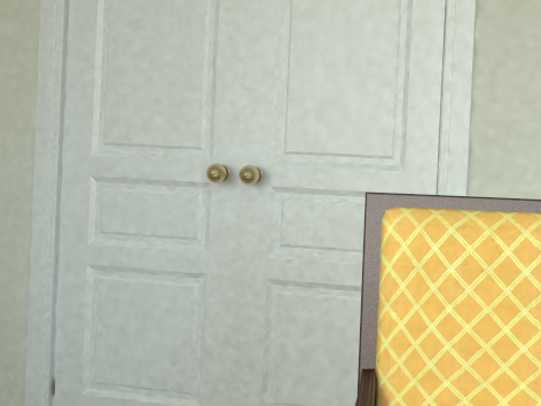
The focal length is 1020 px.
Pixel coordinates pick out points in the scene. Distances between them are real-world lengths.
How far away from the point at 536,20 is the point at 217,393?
171 centimetres

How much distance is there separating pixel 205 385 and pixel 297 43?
1.26 m

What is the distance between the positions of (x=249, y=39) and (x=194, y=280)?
0.88m

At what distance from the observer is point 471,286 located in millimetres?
1830

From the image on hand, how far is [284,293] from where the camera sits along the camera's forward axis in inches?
141

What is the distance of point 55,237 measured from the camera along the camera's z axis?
387cm

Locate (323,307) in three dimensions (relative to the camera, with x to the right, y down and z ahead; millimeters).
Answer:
(186, 363, 3536)

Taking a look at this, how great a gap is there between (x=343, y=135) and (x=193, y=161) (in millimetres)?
565

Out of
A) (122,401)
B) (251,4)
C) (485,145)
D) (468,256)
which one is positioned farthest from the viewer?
(122,401)

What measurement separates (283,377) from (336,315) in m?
0.30

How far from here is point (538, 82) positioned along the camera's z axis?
10.6 feet

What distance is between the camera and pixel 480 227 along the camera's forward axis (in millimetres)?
1848

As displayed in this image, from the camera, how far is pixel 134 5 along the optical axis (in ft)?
12.3

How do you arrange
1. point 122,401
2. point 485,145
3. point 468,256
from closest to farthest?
point 468,256, point 485,145, point 122,401

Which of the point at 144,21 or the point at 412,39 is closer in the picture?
the point at 412,39

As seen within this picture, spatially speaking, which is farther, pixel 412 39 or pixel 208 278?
pixel 208 278

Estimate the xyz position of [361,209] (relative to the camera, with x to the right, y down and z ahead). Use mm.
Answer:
(312, 22, 3474)

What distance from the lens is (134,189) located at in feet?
12.4

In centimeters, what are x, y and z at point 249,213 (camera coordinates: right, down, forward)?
(-7, 4, 361)

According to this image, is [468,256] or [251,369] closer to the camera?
[468,256]

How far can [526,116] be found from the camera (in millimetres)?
3248

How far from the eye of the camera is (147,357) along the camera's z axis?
378cm

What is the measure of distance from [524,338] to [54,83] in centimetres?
248
